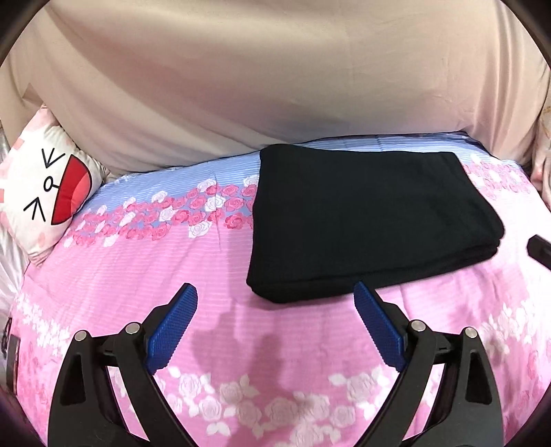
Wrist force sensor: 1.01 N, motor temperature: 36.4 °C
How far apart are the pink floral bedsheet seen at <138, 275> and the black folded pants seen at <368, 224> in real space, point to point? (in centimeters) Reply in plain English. The pink floral bedsheet seen at <138, 275> and the black folded pants seen at <368, 224> are 28.3 centimetres apart.
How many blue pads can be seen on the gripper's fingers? There are two blue pads.
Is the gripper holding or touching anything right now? No, the gripper's jaws are open and not holding anything.
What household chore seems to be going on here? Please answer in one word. Folding
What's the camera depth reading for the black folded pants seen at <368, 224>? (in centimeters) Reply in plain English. The camera sees the black folded pants seen at <368, 224> at a depth of 18.4 centimetres.
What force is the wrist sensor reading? 1.01 N
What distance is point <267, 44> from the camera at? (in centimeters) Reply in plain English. The distance from the camera to point <267, 44> is 19.4 centimetres.
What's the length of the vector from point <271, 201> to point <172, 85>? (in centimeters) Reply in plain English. The distance separating point <271, 201> and point <172, 85> is roughly 25.0 centimetres.
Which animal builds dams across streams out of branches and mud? The beaver
